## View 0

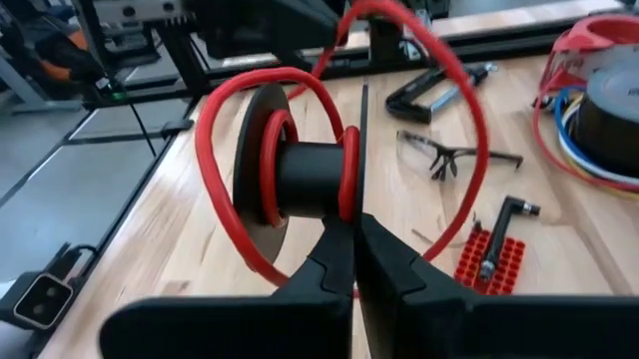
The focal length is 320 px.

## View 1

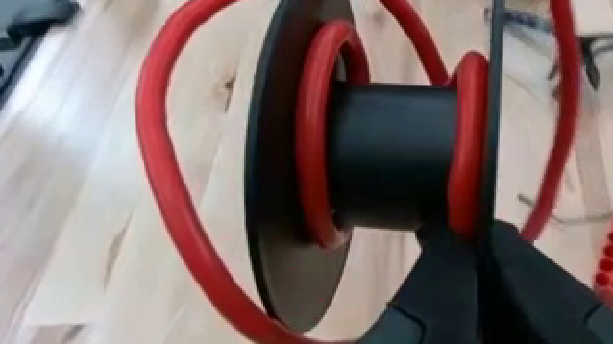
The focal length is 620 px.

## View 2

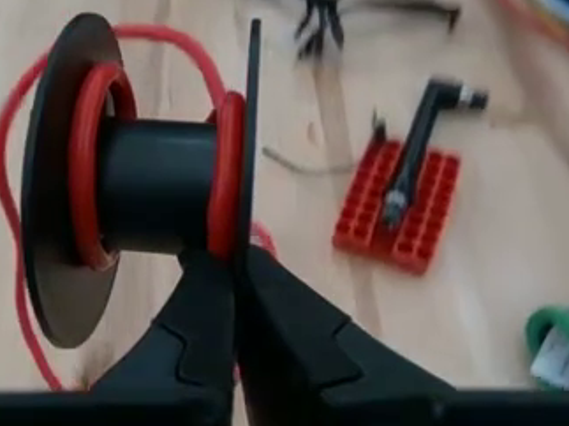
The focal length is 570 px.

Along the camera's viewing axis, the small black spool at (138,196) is 0.112 m out.
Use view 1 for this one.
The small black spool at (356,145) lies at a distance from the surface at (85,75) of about 0.428 m.
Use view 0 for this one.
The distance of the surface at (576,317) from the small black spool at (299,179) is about 0.087 m.
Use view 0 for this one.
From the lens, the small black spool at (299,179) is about 0.113 m away.
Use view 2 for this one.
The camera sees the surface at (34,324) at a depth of 0.268 m.
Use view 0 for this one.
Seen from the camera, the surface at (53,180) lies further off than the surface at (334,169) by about 1.825 m.
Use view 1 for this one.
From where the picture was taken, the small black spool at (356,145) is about 0.118 m away.
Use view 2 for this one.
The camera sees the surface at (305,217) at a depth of 0.301 m.
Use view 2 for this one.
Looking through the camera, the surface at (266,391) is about 0.081 m away.
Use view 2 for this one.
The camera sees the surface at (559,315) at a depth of 0.246 m.
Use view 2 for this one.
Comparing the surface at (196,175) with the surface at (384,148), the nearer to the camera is the surface at (196,175).
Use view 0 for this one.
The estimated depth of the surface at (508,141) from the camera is 0.395 m.
